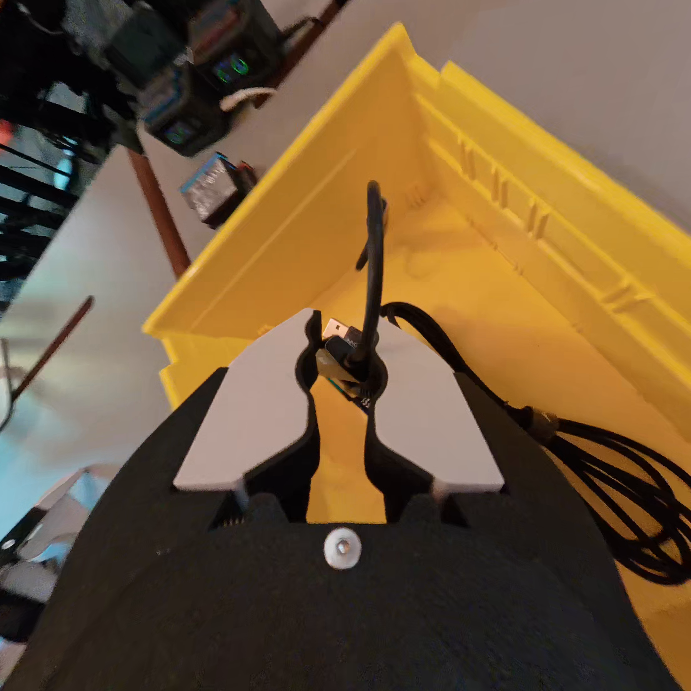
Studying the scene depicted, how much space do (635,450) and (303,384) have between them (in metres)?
0.181

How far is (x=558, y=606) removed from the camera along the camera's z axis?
0.146ft

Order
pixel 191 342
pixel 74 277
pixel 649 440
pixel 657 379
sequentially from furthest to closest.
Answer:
pixel 74 277, pixel 191 342, pixel 649 440, pixel 657 379

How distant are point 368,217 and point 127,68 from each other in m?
0.389

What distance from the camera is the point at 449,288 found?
21.0 centimetres

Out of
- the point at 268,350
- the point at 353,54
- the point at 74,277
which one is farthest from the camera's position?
the point at 74,277

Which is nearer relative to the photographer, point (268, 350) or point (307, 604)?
point (307, 604)

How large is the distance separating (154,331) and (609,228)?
0.235 meters

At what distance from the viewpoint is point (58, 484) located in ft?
1.210

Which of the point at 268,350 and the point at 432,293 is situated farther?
the point at 432,293

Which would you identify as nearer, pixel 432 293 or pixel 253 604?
pixel 253 604

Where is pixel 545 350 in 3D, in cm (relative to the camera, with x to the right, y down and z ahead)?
(11.9, 0.2, 18.2)

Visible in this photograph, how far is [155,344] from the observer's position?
1.177 ft

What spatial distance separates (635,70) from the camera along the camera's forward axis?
0.173 metres

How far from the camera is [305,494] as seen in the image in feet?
0.757

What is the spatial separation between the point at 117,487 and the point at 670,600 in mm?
243

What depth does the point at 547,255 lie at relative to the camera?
0.144m

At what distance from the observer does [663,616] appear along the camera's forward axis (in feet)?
0.506

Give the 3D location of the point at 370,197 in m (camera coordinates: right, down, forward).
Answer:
(0.008, -0.045, 0.092)

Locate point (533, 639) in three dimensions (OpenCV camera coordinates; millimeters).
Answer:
(25, 39, 42)

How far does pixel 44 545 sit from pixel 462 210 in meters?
0.523

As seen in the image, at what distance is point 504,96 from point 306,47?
0.204m

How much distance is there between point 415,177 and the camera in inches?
7.93
